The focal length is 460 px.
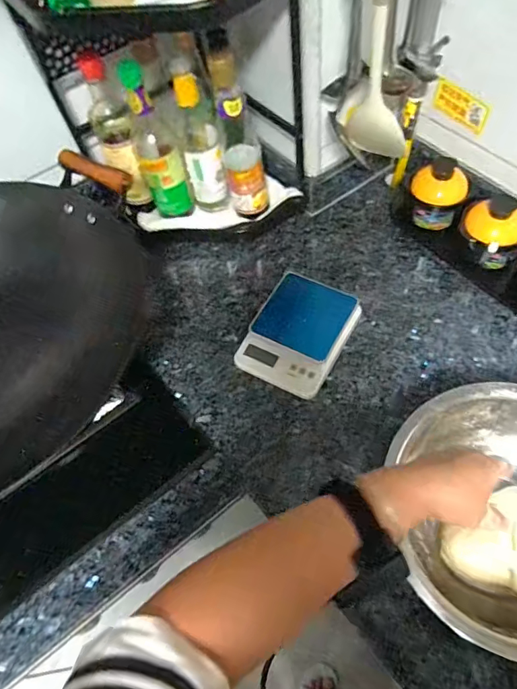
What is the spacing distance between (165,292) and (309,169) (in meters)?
0.317

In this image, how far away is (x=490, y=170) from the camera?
0.784 metres

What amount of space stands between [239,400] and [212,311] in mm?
168

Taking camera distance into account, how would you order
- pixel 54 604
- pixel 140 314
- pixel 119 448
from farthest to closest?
pixel 140 314
pixel 119 448
pixel 54 604

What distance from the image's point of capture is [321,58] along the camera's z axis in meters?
0.654

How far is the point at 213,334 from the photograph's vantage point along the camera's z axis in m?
0.727

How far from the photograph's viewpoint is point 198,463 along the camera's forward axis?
616mm

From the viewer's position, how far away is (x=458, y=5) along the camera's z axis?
2.215 feet

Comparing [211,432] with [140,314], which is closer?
[211,432]

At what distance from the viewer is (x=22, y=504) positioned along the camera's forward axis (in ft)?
2.038

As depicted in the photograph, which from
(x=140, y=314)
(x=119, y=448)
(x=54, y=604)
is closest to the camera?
(x=54, y=604)

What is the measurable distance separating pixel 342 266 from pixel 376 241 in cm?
8.1

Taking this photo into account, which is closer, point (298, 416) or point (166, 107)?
point (298, 416)

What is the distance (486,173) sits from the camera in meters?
0.788

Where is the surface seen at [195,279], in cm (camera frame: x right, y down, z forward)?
(-10.3, -10.7, 78.7)

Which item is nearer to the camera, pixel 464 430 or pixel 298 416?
pixel 464 430

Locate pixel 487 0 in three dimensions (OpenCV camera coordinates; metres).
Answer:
(0.322, -0.480, 0.656)

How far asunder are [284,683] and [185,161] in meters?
1.205

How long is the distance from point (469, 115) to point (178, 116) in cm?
45.0

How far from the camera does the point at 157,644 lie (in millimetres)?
264

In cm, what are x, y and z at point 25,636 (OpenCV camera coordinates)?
(-27.0, 34.0, 53.0)

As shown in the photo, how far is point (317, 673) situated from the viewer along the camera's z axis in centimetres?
111.7

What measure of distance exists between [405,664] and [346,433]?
27.2 cm
